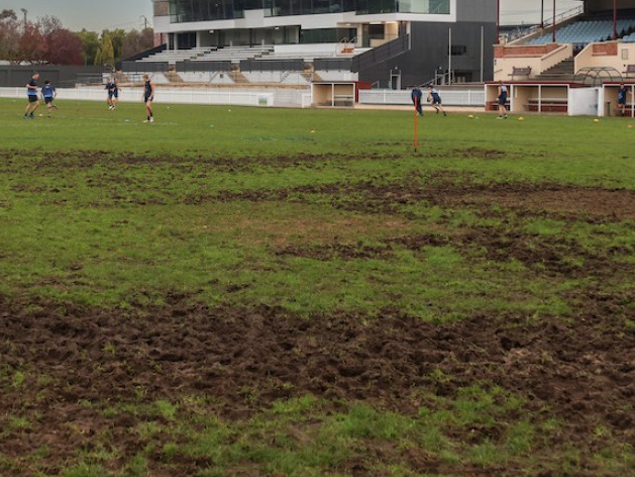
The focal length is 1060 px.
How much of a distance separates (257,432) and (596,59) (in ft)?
210

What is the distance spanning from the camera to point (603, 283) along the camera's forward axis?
10910mm

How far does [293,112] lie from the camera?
181 ft

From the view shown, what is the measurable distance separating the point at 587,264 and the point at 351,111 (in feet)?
157

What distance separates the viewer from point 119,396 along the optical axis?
6.93 metres

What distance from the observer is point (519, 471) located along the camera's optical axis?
5.80 m

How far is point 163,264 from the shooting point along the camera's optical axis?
37.5 ft

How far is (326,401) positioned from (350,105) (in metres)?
61.5

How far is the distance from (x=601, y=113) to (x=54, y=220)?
139ft

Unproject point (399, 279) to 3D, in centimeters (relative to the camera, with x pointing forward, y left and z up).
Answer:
(1089, -82, -41)

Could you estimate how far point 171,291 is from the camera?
10046 millimetres

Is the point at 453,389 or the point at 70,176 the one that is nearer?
the point at 453,389

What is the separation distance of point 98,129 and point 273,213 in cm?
2272

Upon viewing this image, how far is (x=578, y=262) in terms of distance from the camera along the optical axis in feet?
39.6

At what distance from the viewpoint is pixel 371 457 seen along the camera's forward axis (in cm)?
595

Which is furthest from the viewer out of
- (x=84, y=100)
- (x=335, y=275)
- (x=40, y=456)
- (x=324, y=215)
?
(x=84, y=100)

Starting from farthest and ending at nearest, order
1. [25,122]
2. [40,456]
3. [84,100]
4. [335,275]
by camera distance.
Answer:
[84,100]
[25,122]
[335,275]
[40,456]

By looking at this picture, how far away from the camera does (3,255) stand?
11.8 meters

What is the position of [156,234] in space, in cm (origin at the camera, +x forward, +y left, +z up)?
(1338, 204, 4)

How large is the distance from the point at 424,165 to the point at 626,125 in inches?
836

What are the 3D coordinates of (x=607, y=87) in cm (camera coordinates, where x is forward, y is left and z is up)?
(5285, -1423, 747)

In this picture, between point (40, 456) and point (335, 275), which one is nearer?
point (40, 456)

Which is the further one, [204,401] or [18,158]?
[18,158]
